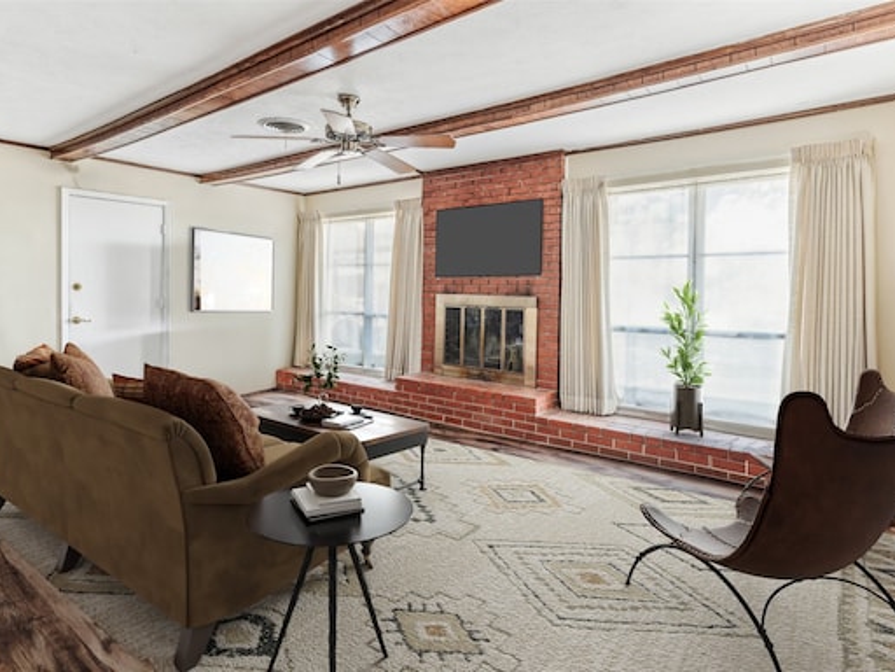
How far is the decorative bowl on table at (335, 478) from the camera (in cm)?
185.8
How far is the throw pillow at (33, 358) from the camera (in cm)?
294.1
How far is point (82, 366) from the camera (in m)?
2.818
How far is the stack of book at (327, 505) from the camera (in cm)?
183.6
